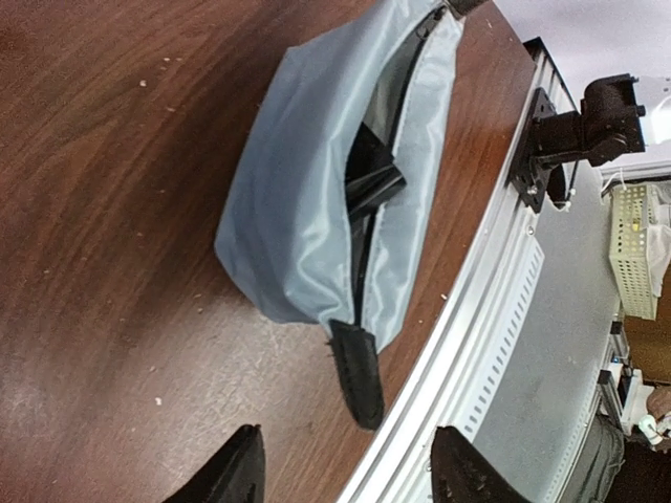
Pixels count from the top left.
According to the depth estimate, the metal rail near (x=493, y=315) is 33.0 centimeters from the camera.
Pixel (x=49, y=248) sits 13.9 centimeters from the camera.
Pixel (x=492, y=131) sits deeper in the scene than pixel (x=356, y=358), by 23.1 centimeters.
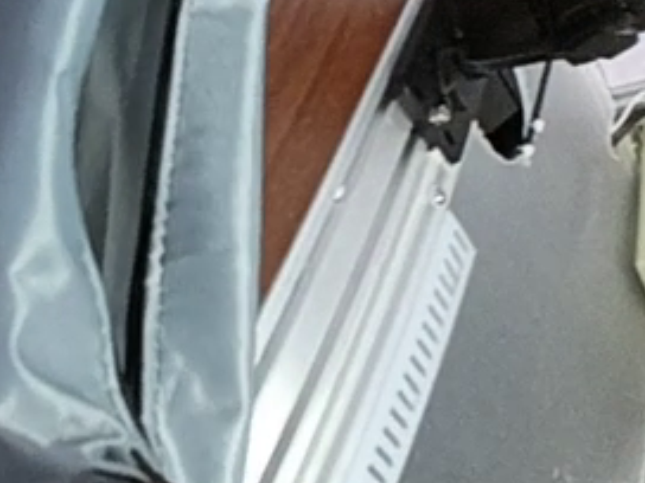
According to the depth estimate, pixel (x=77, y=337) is 11.7 centimeters from the camera.
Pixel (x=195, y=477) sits 13.4 centimeters from the camera.
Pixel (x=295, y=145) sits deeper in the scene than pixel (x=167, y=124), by 22.0 centimeters.
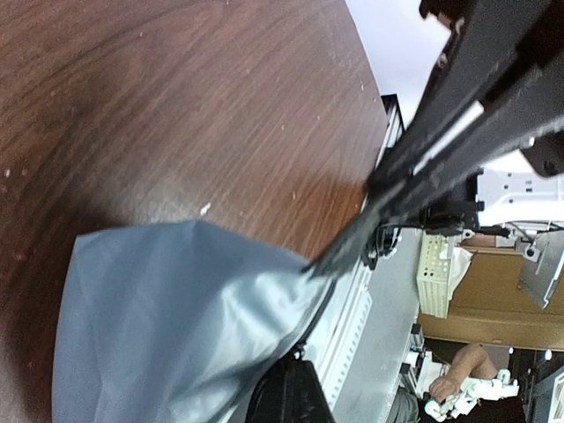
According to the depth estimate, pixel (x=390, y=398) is 62.3 centimeters from the camera.
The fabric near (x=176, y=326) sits 7.9 centimeters from the camera.
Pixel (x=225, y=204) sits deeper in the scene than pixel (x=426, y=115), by 12.4 centimeters.
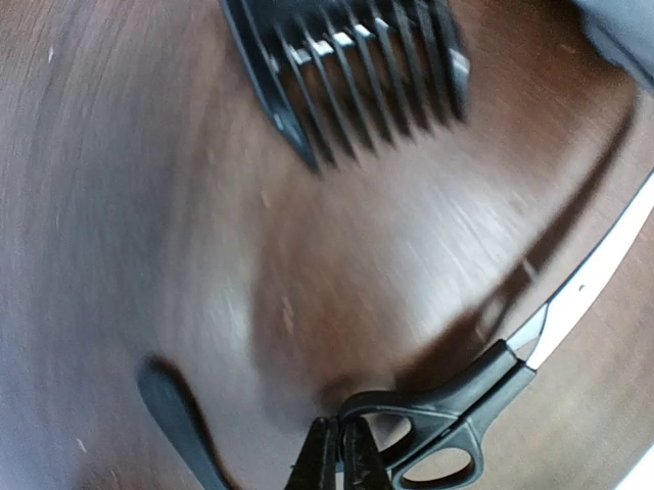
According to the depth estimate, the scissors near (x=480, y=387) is 8.2 centimeters from the camera.
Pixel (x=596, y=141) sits 8.0 centimeters from the camera.
